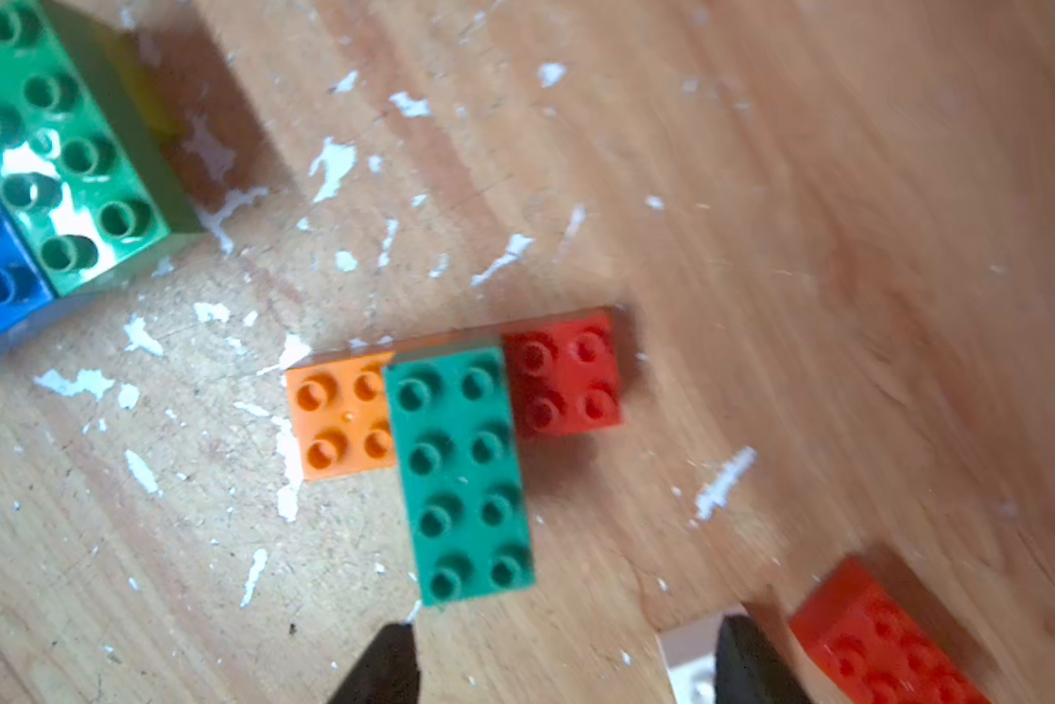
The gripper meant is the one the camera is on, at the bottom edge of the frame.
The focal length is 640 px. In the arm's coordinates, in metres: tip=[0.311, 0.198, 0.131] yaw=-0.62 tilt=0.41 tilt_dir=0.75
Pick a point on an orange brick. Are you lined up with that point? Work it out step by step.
Orange brick: at (334, 392)
Where the gripper would land: (544, 436)
Offset right in the picture ≈ -0.063 m
Offset up in the picture ≈ 0.018 m
Picture right, in the arm's axes = (cos(yaw), sin(yaw)) = (cos(-0.62), sin(-0.62)) = (0.814, -0.581)
Picture up, in the arm's axes = (-sin(yaw), cos(yaw)) = (0.581, 0.814)
Move = offset right · picture right + offset up · picture up = -0.063 · (0.814, -0.581) + 0.018 · (0.581, 0.814) = (-0.041, 0.051) m
Goal = tip + move = (0.311, 0.198) + (-0.041, 0.051) = (0.270, 0.249) m
Length of the move = √((-0.041)² + 0.051²) = 0.065 m
Lined up (within 0.02 m)? 0.065 ≥ 0.02, so no
